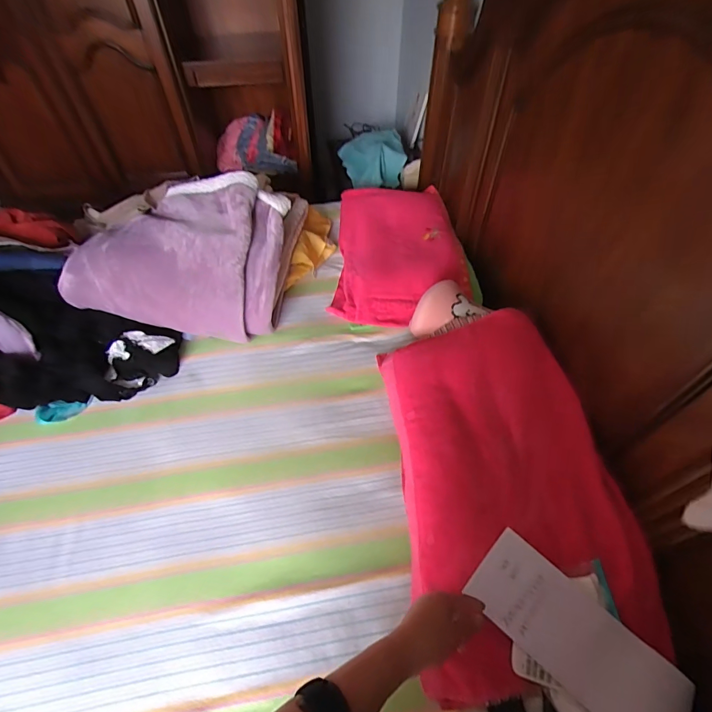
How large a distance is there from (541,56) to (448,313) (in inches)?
22.39

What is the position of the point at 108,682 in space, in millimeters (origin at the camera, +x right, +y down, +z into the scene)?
(-414, 545, 639)

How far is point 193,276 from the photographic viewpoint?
0.985m

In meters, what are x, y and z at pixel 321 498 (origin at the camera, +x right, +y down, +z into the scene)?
(-0.074, 0.308, 0.825)

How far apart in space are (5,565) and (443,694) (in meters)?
0.826

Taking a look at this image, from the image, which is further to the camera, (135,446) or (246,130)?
(246,130)

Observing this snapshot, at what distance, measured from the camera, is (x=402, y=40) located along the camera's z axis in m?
2.136

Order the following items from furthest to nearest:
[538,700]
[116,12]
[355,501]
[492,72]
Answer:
[116,12] → [492,72] → [355,501] → [538,700]

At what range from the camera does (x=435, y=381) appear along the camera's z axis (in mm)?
854

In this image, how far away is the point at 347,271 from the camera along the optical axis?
1.237 m

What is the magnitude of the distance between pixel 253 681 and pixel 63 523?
19.50 inches

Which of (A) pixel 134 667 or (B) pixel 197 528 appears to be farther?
(B) pixel 197 528

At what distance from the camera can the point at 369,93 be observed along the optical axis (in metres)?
2.230

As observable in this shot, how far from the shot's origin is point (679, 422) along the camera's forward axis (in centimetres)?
57.2

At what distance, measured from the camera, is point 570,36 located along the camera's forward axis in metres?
0.709

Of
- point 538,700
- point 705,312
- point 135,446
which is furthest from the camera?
point 135,446

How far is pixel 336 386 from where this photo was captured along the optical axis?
3.307 ft

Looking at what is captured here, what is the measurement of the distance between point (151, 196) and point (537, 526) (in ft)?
4.237

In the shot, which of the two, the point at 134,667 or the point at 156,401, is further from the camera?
the point at 156,401

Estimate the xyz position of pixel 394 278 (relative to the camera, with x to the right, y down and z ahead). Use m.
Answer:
(0.119, -0.239, 1.185)

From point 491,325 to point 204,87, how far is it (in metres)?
1.874

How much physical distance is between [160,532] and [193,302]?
556 mm

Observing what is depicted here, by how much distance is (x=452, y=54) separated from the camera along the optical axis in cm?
122.2
